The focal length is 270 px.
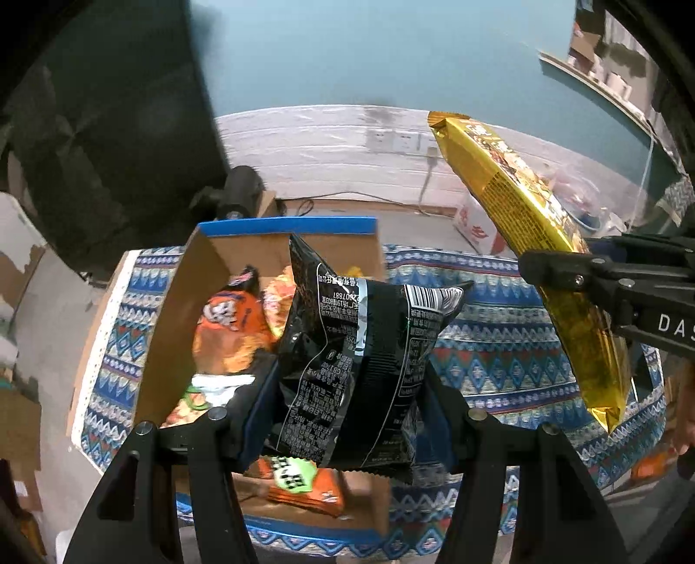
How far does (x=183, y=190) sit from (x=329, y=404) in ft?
2.56

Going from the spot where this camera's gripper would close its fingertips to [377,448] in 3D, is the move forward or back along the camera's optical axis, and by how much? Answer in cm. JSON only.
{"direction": "back", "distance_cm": 3.8}

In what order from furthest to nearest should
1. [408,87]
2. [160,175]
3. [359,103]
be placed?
[359,103], [408,87], [160,175]

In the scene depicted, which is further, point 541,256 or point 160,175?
point 160,175

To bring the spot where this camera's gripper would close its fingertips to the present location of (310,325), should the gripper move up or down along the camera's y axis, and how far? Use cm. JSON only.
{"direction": "up", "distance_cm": 2.3}

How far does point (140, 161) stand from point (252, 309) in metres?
0.51

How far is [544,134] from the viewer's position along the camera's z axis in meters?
0.59

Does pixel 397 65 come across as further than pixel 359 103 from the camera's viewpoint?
No

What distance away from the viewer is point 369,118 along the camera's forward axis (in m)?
0.69

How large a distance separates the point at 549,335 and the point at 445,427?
382 mm

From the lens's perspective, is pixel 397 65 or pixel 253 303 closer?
pixel 253 303

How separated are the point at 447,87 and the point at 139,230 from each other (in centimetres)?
91.1

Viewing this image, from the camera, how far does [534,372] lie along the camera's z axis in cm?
29.8

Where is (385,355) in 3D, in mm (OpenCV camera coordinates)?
(14, 22, 89)

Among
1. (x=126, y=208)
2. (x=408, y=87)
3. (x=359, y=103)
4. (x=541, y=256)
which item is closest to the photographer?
(x=541, y=256)

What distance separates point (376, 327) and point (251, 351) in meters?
0.15

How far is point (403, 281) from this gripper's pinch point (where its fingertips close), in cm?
23.7

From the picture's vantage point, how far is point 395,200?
0.95 metres

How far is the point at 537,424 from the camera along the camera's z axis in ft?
0.84

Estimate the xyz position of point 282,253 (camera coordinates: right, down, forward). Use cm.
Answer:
(-8.2, -5.0, 33.3)

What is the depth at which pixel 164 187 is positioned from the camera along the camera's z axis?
1.768 ft

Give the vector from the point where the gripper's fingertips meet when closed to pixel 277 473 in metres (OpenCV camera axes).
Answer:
(-0.062, 0.132, 0.068)

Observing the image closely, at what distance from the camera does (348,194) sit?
94.8 centimetres

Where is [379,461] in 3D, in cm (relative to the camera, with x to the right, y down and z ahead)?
(1.4, 7.1, 9.5)

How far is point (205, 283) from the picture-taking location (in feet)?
1.02

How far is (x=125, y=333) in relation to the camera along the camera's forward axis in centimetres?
32.8

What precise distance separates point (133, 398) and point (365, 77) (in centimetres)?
89.9
